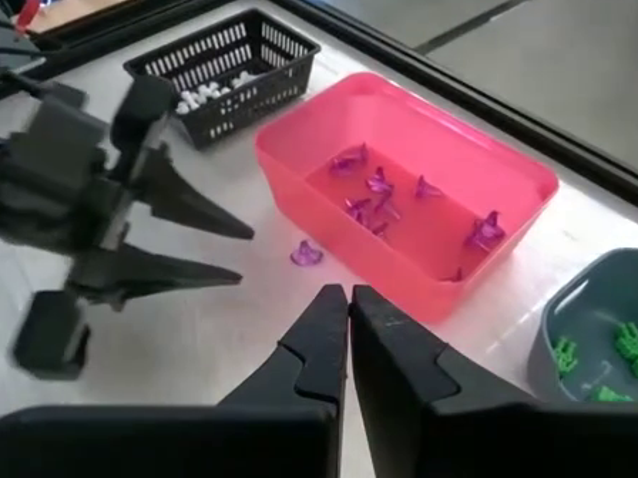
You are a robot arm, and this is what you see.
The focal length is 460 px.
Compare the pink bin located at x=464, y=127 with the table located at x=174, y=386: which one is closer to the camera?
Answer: table
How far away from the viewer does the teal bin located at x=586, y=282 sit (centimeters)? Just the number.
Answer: 27.4
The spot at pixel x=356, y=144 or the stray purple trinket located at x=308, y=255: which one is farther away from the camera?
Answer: spot at pixel x=356, y=144
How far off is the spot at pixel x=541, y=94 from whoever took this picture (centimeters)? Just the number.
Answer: 180.0
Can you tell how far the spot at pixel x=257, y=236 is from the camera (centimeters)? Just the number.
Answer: 36.3
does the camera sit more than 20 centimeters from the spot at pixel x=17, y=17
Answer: yes
